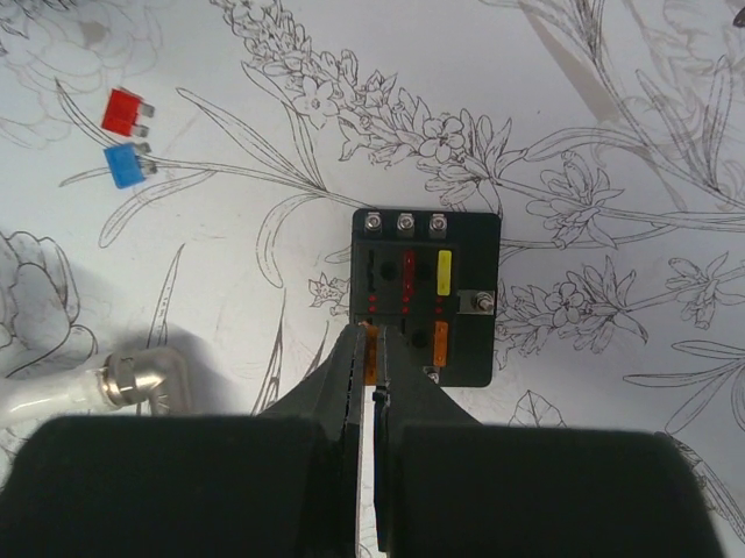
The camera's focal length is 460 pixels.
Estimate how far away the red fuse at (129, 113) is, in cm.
20.8
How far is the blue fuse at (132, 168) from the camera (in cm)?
21.3
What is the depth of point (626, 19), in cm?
21.2
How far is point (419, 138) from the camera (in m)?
0.217
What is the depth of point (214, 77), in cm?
21.2
